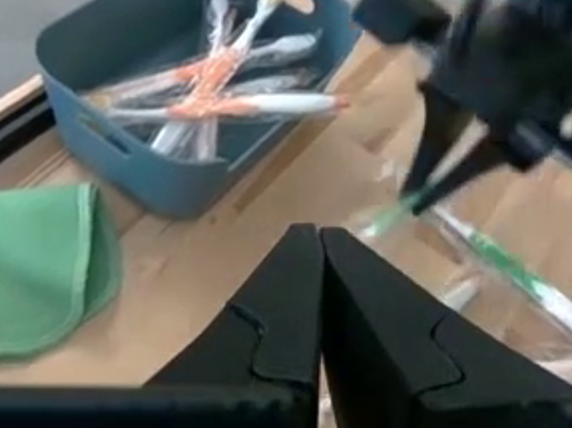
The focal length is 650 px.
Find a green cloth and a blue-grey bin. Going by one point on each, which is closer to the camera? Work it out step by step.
Green cloth: pixel (16, 249), depth ≈ 36.1 cm
Blue-grey bin: pixel (136, 30), depth ≈ 45.9 cm
Depths: 36.1 < 45.9
Closer: green cloth
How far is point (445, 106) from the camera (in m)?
0.35
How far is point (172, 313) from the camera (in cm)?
37.3
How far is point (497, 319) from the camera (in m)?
0.41
